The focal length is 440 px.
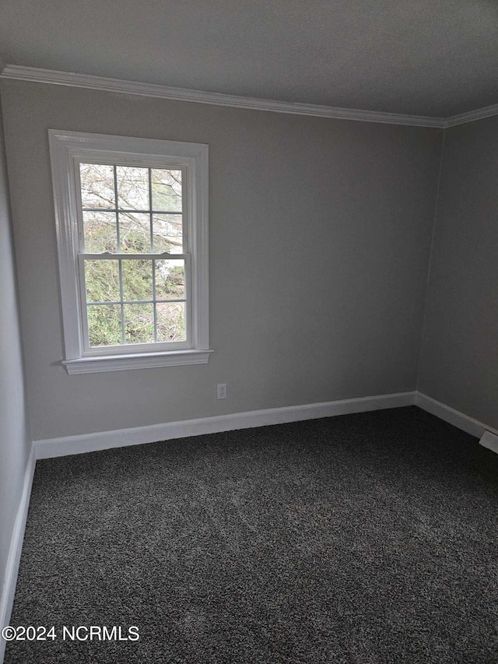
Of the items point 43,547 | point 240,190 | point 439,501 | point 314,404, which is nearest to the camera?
point 43,547

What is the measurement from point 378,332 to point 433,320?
19.3 inches

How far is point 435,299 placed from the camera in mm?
3725

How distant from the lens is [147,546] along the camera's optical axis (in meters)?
2.15

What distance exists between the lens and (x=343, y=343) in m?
3.64

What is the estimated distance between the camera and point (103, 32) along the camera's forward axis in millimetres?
1941

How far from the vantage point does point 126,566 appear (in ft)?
6.61

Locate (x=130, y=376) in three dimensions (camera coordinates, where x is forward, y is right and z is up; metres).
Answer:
(3.06, -0.83, -0.31)

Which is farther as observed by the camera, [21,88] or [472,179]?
[472,179]

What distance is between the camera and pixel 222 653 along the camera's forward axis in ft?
5.24

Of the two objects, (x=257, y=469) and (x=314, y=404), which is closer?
(x=257, y=469)

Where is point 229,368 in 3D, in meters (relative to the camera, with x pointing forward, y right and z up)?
(3.33, -0.15, -0.28)

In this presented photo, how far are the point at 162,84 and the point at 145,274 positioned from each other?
1.17 meters

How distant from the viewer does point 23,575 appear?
6.37 ft

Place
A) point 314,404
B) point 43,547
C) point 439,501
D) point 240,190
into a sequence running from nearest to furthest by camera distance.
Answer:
1. point 43,547
2. point 439,501
3. point 240,190
4. point 314,404

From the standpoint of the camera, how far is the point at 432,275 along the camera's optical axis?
374 centimetres

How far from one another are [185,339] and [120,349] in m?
0.47

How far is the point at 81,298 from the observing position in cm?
286

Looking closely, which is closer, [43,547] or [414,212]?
[43,547]

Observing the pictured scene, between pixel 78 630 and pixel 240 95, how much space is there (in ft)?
9.80

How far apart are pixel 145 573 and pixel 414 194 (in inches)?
128

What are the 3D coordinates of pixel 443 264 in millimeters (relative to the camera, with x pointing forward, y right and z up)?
(3607, 1606, 558)

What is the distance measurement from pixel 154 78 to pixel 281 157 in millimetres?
989
